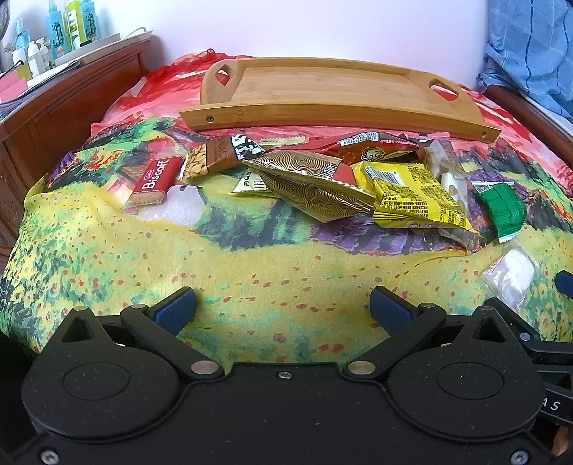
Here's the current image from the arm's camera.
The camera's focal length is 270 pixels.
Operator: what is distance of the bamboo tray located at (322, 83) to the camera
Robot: Roughly 34.7 cm
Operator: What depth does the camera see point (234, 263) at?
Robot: Roughly 16.0 cm
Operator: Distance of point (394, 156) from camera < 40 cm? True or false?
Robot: True
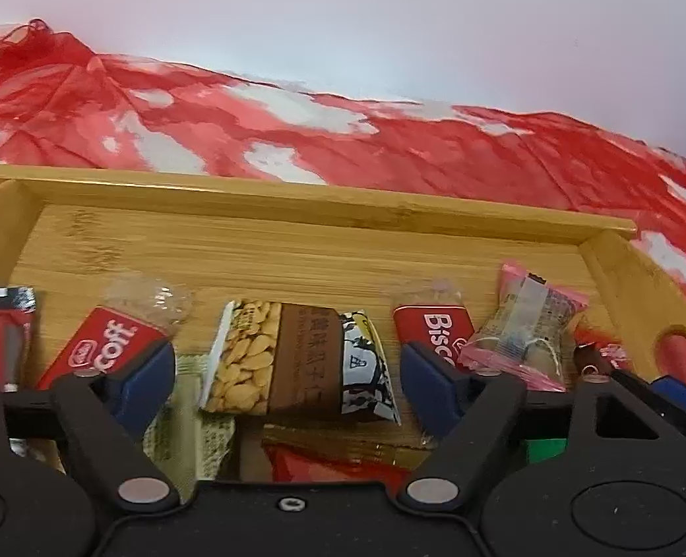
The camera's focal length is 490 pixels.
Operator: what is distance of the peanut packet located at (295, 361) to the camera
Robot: Roughly 17.3 cm
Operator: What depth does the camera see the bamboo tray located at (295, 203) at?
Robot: Roughly 23.8 cm
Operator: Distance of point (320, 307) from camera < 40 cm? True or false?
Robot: True
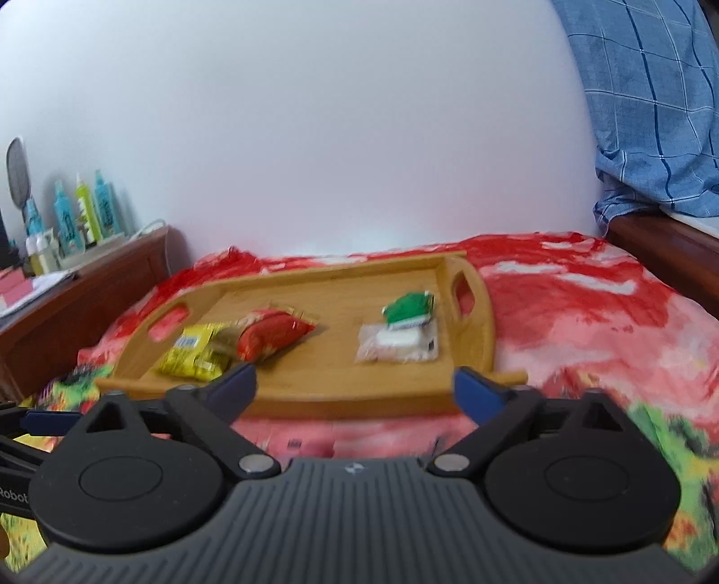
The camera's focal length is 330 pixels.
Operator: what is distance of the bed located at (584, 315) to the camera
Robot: Roughly 26.9 cm
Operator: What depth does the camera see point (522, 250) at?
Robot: Roughly 48.2 cm
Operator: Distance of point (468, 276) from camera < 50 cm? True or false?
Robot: True
